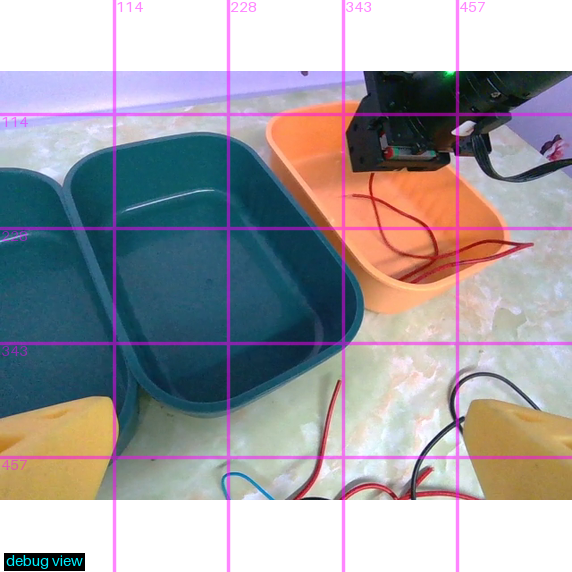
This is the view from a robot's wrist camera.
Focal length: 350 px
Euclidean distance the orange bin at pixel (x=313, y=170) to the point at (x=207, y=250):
7 in.
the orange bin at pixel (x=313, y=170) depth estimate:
16 in.
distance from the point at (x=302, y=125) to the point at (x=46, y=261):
11 in.
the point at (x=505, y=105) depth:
8 in.
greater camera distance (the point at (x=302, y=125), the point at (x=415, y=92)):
The point at (x=302, y=125).
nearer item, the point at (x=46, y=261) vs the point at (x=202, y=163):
The point at (x=46, y=261).
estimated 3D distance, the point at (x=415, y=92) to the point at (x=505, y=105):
2 in.
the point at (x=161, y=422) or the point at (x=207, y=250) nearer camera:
The point at (x=161, y=422).
